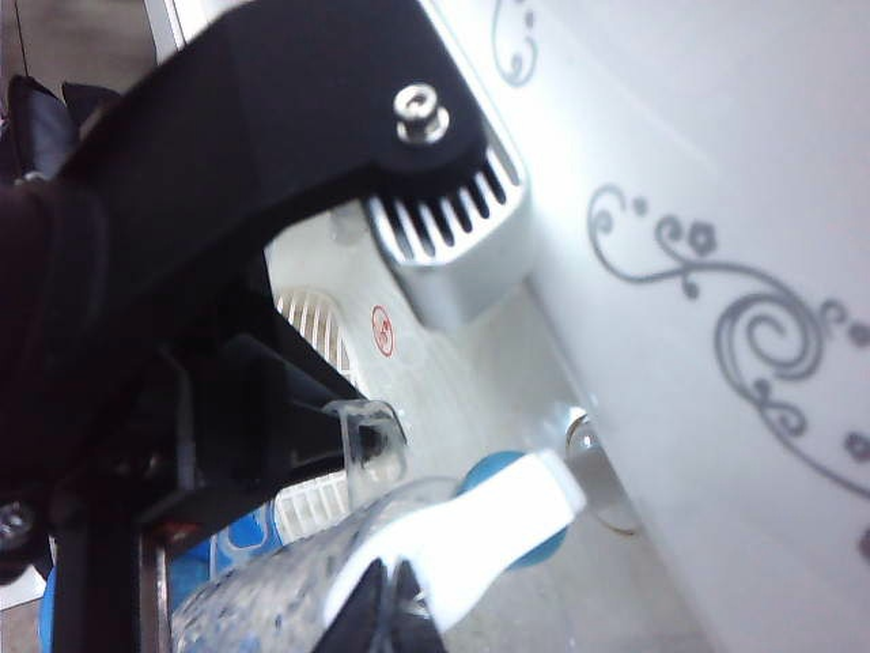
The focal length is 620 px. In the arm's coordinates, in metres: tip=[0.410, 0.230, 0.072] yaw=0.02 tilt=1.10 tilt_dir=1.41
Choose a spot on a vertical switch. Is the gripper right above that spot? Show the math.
Vertical switch: pixel (468, 538)
Spot straight below the gripper: (329, 597)
Gap right in the picture ~ 0.016 m
Gap up in the picture ~ 0.006 m
Picture right, in the arm's axes = (cos(yaw), sin(yaw)) = (cos(0.02), sin(0.02)) = (1.000, 0.020)
Picture up, in the arm's axes = (-sin(yaw), cos(yaw)) = (-0.020, 1.000)
Move = gap right * picture right + gap up * picture up = 0.016 * (1.000, 0.020) + 0.006 * (-0.020, 1.000) = (0.016, 0.006) m
New position = tip + move = (0.410, 0.230) + (0.016, 0.006) = (0.426, 0.236) m
Distance to move = sqrt(0.016**2 + 0.006**2) = 0.017 m
Lined up (within 0.02 m)? 0.017 < 0.02, so yes
